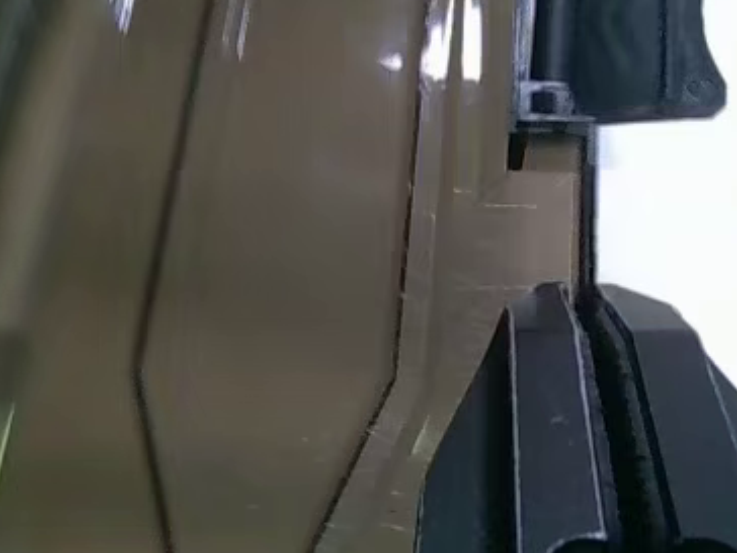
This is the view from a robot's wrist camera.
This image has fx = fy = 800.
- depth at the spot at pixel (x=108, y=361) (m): 0.110
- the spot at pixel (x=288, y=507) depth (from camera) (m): 0.102
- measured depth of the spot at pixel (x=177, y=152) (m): 0.120
